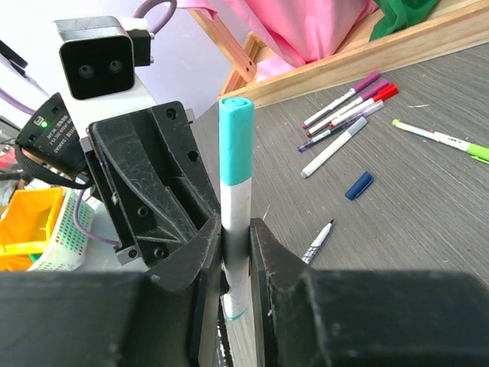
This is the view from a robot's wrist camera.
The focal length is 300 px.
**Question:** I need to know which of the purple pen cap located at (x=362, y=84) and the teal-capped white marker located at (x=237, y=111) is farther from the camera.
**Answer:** the purple pen cap

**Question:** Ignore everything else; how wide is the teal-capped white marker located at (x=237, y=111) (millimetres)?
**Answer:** about 12 millimetres

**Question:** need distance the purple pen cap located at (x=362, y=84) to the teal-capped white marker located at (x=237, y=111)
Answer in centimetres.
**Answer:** about 44 centimetres

